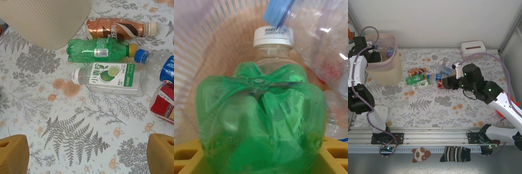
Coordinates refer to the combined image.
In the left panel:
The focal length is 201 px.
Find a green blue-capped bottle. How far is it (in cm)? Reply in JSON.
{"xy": [99, 50], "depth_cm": 44.1}
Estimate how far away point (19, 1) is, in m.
0.403
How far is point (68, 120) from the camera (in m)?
0.447
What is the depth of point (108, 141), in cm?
39.5
